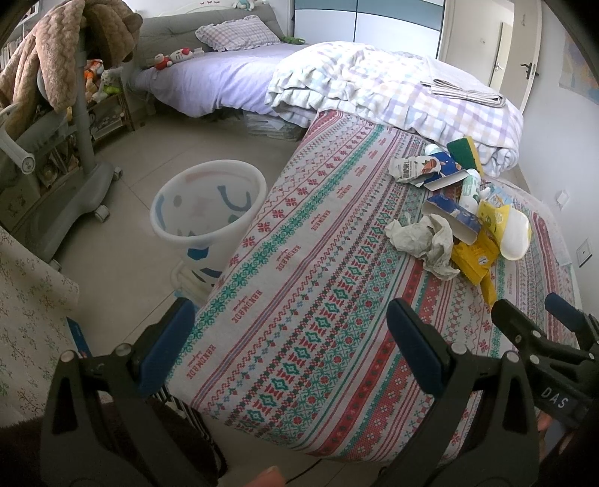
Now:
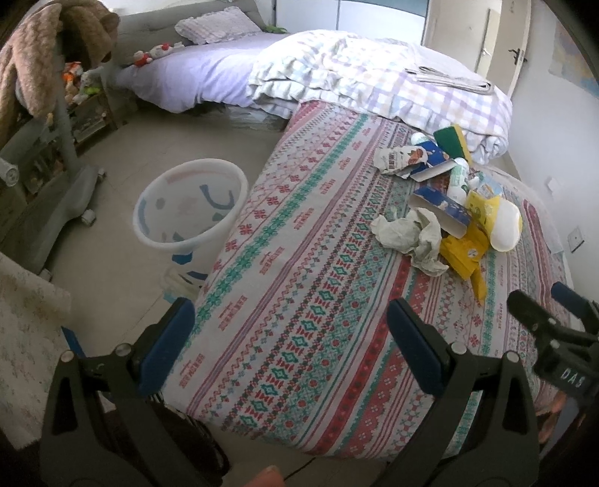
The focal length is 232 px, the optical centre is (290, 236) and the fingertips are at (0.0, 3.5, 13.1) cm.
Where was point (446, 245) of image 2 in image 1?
[457, 251]
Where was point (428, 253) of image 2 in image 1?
[440, 256]
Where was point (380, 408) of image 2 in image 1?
[390, 408]
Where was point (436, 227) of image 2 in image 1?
[448, 232]
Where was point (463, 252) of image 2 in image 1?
[474, 258]
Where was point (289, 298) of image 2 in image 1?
[305, 294]
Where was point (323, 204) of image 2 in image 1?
[339, 208]
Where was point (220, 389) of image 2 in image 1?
[229, 382]
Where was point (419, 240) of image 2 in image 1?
[431, 244]
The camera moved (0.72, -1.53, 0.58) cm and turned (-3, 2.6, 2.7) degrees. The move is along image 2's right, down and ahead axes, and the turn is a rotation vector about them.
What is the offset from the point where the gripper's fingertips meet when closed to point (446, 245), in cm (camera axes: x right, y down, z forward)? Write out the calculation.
Same point in image 1: (457, 251)
Lens distortion: large, but it has little effect on this depth
With the camera's turn undone = (457, 251) rotated by (3, -2.6, -2.7) degrees = (442, 231)
Parallax in y = 231 - 245 = -14 px
Pixels from centre = 231 - 236 = -5 px
Depth = (focal length * move down - pixels from centre * move ahead) / parallax = (232 * (-1.53) - (-5) * 0.58) / (-14) = (-354.96 - (-2.9)) / (-14) = -352.06 / (-14) = 25.1 cm
Right of the camera ≈ 20.2 cm
Down from the camera ≈ 1.2 cm
Offset = (right, down, depth) - fingertips = (20.2, 1.2, 25.1) - (0.0, 3.5, 13.1) = (20.2, -2.3, 12.0) cm
If I closed now, would that point be between the fingertips? no
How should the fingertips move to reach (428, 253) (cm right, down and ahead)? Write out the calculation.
Same point in image 1: (440, 256)
Lens distortion: large, but it has little effect on this depth
With the camera's turn undone = (440, 256) rotated by (3, -2.6, -2.7) degrees = (426, 237)
Parallax in y = 237 - 253 = -16 px
Pixels from centre = 237 - 236 = 1 px
Depth = (focal length * move down - pixels from centre * move ahead) / parallax = (232 * (-1.53) - 1 * 0.58) / (-16) = (-354.96 - 0.58) / (-16) = -355.54 / (-16) = 22.2 cm
Right of the camera ≈ 15.2 cm
Down from the camera ≈ 1.9 cm
Offset = (right, down, depth) - fingertips = (15.2, 1.9, 22.2) - (0.0, 3.5, 13.1) = (15.2, -1.6, 9.1) cm
If I closed now, would that point be between the fingertips? no
